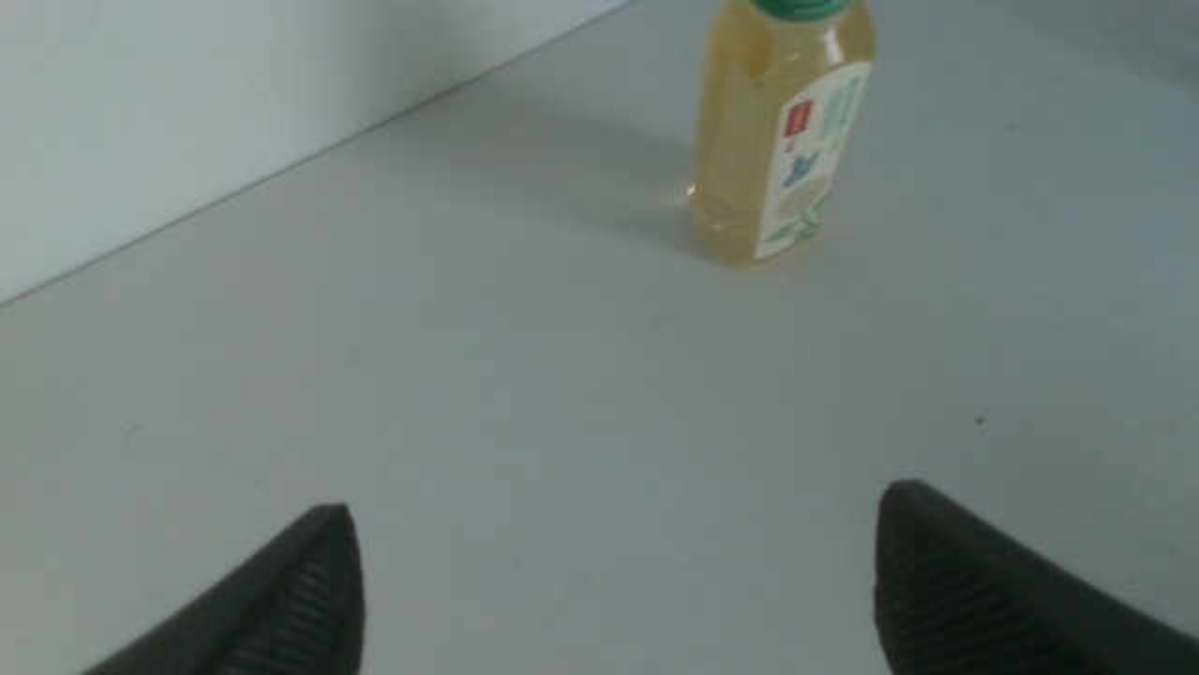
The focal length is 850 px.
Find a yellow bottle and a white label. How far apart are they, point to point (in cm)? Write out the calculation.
Yellow bottle: at (789, 57), depth ≈ 33.4 cm
White label: at (817, 113), depth ≈ 35.6 cm
Difference in the image plane ≈ 2.3 cm
Depth difference = 35.6 - 33.4 = 2.2 cm
Straight-line distance = √(difference in the image plane² + depth difference²) = √(2.3² + 2.2²) = 3.2 cm
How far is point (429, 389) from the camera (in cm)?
43.2
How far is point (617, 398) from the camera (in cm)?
42.3
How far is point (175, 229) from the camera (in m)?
0.495
